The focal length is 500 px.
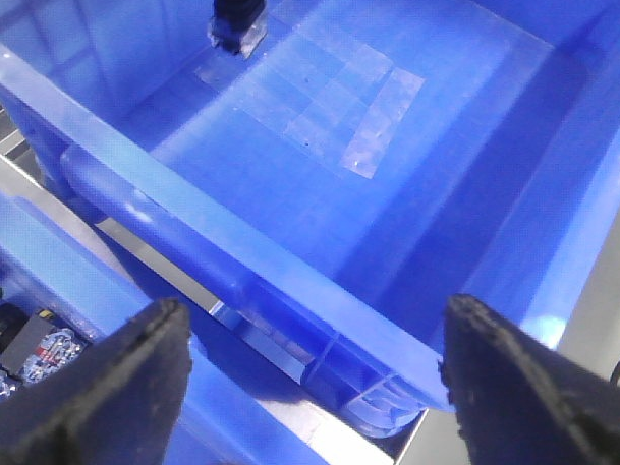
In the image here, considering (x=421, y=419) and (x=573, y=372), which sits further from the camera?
(x=421, y=419)

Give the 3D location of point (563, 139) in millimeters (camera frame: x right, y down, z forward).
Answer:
(200, -73, 395)

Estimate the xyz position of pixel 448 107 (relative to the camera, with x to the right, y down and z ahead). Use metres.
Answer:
(0.127, -0.115, 0.457)

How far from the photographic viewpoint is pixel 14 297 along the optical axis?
1.054 ft

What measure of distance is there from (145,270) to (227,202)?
0.265 feet

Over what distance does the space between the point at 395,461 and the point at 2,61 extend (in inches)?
11.77

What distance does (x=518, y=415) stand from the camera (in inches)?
3.29

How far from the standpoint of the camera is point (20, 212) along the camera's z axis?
19.5 cm

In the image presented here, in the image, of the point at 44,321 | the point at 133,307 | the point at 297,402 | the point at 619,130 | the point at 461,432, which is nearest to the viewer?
the point at 461,432

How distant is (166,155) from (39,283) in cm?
22.5

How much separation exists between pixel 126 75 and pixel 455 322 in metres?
0.353

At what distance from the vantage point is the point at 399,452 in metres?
0.312

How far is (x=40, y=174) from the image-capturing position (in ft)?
1.207

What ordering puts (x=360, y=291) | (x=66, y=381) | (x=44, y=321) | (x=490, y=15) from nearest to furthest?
(x=66, y=381) < (x=44, y=321) < (x=360, y=291) < (x=490, y=15)

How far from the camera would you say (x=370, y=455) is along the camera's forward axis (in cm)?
30.7

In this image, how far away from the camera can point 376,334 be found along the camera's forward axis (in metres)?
0.188

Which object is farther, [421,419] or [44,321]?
[421,419]

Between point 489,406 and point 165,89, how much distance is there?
15.65 inches

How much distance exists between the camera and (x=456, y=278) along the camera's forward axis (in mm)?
384

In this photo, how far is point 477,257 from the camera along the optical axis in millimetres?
393

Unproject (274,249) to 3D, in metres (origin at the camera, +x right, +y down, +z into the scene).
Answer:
(-0.014, 0.007, 0.199)

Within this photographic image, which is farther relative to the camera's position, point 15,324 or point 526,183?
point 526,183

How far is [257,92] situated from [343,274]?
7.17 inches
